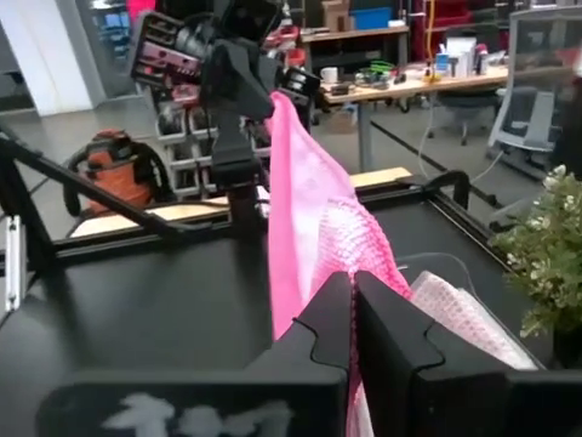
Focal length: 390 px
The point at x=478, y=183 — depth?
Answer: Roughly 2.71 m from the viewpoint.
How far do you reckon the point at x=478, y=183 is from the point at x=557, y=22?
Answer: approx 1.15 m
Estimate the real-world distance between the point at x=370, y=242 and the point at x=323, y=305.
Answer: Around 0.04 m, point to point.
How far is the point at x=481, y=193 from the point at x=214, y=40?
Answer: Around 2.61 m.
The point at x=370, y=242: more than 0.16 m from the lens or not? (Y/N)
Answer: N.
What distance separates the point at x=490, y=170 from the camera?
Answer: Around 2.89 m.
Distance of the point at x=214, y=40 from the lens?
Answer: Depth: 0.35 m.
From where this photo was taken, how far away is the point at x=323, y=305?
Answer: Its depth is about 0.08 m.
